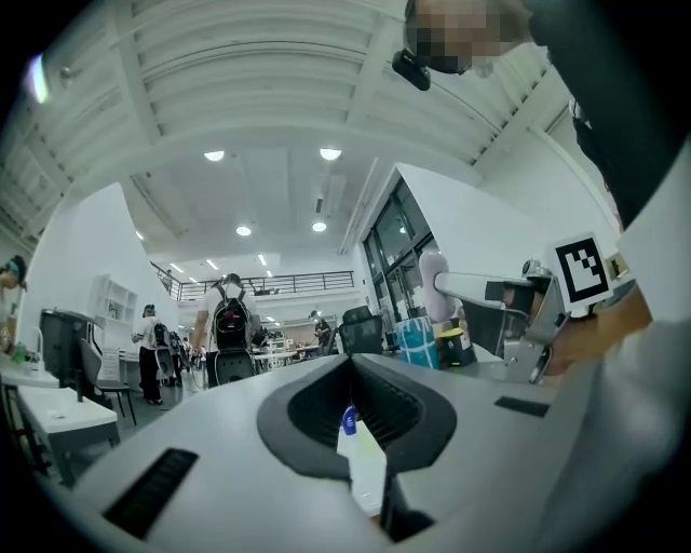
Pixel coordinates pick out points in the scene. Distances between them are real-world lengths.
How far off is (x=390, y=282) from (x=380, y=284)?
68.9 cm

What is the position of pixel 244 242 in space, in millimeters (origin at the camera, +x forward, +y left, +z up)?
(5973, 4208, 1384)

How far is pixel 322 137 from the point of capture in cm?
109.8

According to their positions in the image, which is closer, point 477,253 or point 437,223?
point 477,253

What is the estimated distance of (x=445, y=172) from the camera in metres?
1.571

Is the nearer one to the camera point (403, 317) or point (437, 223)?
point (437, 223)

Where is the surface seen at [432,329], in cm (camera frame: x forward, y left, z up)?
(226.8, -130.5, -82.7)

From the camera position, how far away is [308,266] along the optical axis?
695.3 cm

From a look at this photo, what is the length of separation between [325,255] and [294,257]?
4.619 feet

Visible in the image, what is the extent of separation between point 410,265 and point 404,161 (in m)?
2.990

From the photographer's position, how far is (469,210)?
2066mm

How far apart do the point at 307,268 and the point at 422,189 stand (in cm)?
535.3

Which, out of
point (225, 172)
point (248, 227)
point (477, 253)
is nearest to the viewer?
point (477, 253)

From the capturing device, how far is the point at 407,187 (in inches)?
151.05

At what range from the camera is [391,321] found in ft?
16.273

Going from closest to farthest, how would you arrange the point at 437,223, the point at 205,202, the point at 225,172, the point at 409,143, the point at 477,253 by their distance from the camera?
the point at 409,143 < the point at 477,253 < the point at 437,223 < the point at 225,172 < the point at 205,202

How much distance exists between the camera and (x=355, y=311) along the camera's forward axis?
1779 mm

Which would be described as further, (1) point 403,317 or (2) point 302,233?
(2) point 302,233

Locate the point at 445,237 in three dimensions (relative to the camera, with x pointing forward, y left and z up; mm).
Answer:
(2592, -1735, 693)

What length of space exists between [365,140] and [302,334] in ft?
24.633

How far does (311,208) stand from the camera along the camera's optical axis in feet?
17.740

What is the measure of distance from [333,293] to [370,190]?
3.910 meters

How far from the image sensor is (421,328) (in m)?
2.216
